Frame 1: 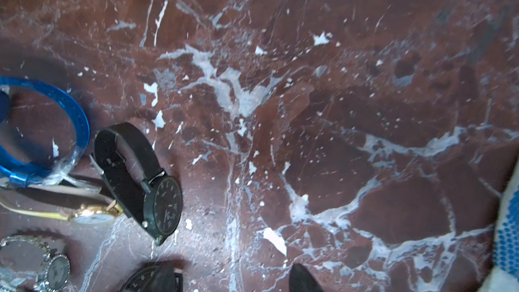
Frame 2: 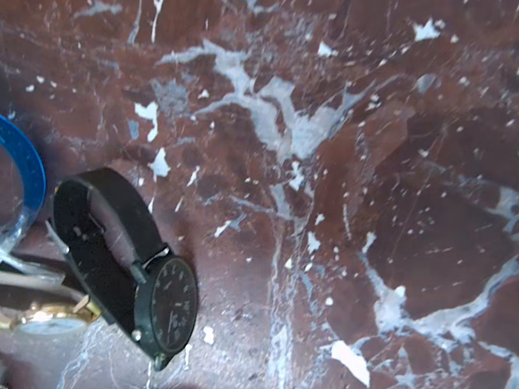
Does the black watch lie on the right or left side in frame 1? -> left
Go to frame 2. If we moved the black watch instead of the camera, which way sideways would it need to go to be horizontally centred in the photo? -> right
